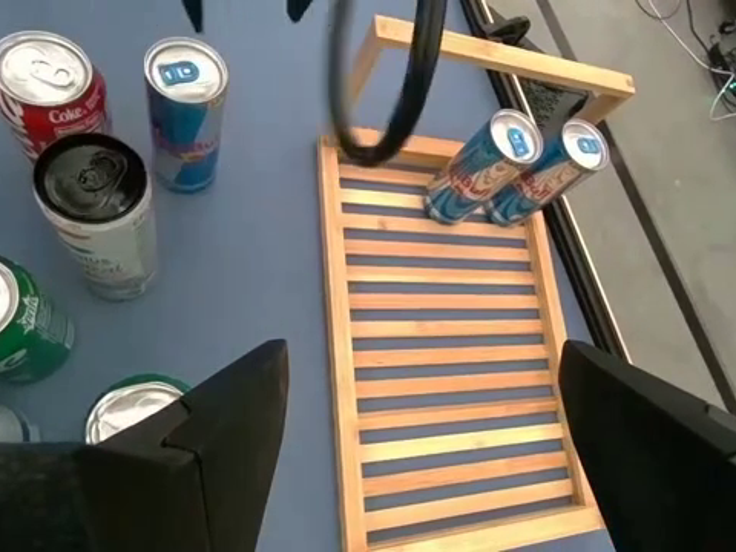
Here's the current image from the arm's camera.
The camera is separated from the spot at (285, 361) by 10 centimeters.
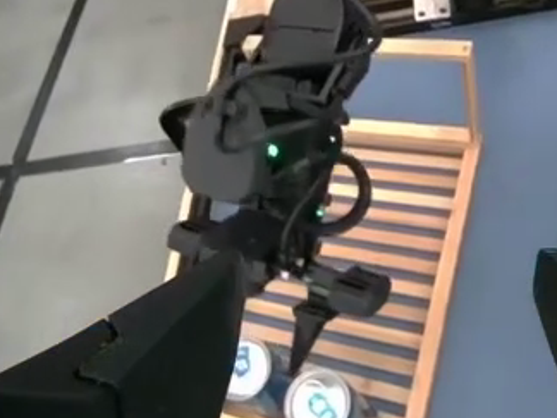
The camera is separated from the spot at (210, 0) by 238 centimeters.
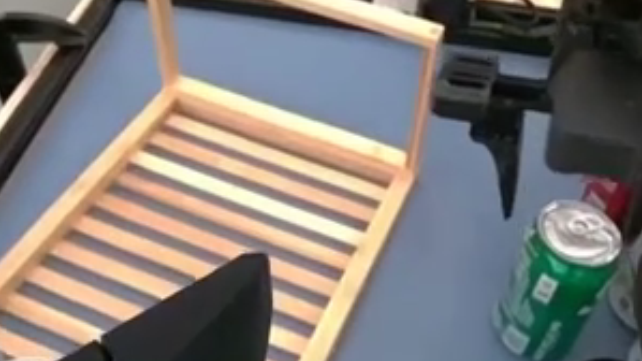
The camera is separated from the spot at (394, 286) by 56 centimeters.
